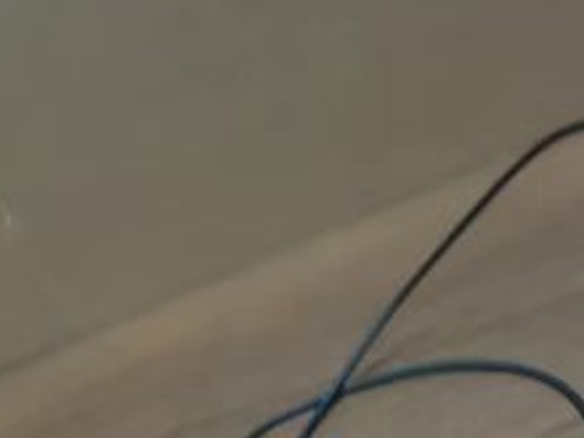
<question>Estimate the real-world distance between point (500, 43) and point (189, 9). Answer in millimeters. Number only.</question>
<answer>208</answer>
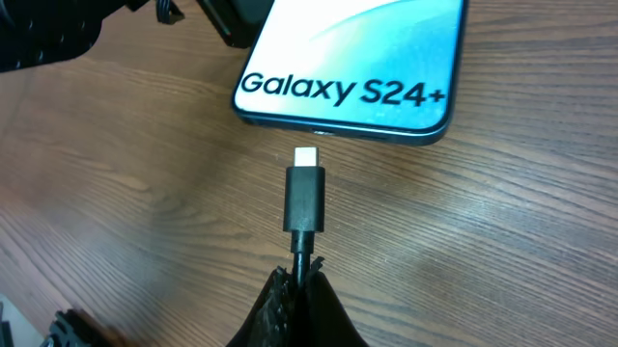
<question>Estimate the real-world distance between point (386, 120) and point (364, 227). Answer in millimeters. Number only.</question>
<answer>222</answer>
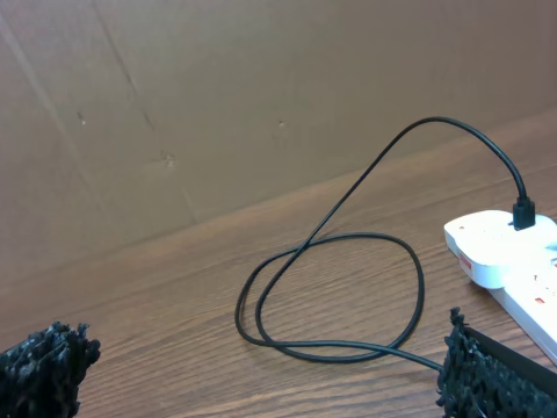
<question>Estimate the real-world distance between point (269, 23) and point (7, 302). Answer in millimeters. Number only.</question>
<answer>629</answer>
